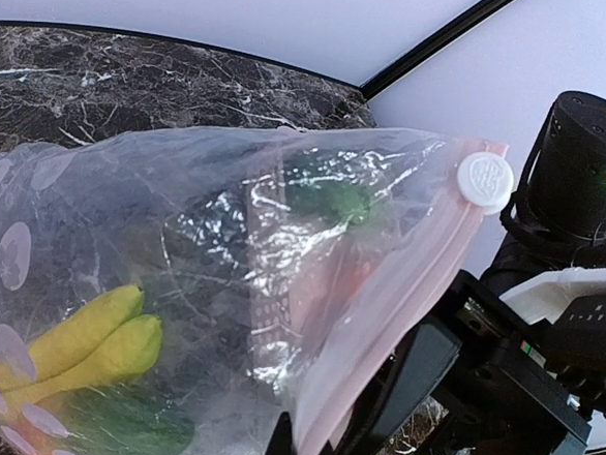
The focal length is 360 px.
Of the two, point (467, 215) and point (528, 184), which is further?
point (528, 184)

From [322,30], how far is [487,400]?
2.101 ft

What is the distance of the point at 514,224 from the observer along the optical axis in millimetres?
172

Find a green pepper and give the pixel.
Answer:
[125,431]

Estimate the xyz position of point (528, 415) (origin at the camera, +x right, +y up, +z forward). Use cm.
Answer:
(10.0, -8.1, 11.8)

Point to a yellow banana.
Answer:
(88, 344)

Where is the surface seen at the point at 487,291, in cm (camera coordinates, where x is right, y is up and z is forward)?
(7.7, -2.6, 13.3)

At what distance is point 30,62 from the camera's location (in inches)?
11.62

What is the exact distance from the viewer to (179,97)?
427 mm

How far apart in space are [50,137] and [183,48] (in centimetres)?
25.9

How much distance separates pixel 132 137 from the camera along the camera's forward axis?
35.7 centimetres

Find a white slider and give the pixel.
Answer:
(484, 178)

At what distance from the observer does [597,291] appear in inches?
3.18

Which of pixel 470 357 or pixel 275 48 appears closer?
pixel 470 357

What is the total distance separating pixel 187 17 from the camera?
0.46 metres

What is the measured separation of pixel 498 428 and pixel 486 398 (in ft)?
0.08

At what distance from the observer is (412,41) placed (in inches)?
27.87

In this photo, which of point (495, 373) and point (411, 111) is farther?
point (411, 111)

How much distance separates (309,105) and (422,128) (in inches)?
12.20

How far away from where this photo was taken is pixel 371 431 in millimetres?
113
